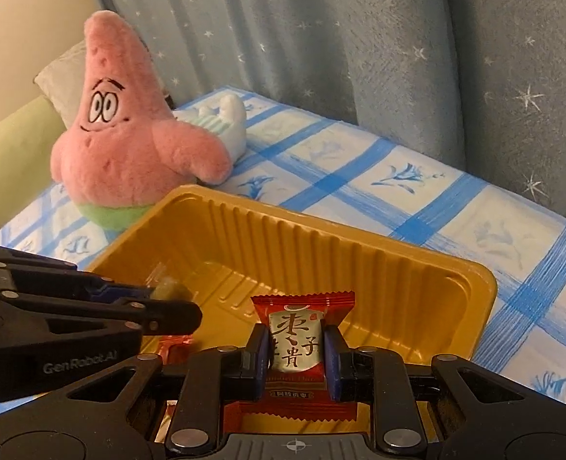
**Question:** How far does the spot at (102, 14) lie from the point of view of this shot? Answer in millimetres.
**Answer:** 274 mm

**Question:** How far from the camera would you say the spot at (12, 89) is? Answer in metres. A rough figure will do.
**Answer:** 1.13 m

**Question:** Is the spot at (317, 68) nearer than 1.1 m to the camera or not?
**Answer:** yes

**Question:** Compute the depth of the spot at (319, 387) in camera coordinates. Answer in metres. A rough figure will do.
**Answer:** 0.12 m

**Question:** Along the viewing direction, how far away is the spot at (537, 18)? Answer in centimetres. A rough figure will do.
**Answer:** 24 cm

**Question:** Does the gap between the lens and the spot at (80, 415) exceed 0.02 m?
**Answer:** yes

